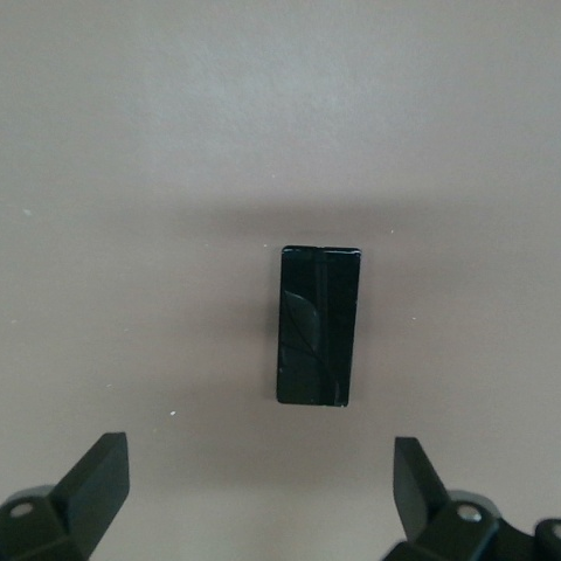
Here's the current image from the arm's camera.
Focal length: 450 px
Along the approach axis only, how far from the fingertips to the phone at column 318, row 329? 0.263 m
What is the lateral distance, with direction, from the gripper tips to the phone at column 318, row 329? right: 0.035 m
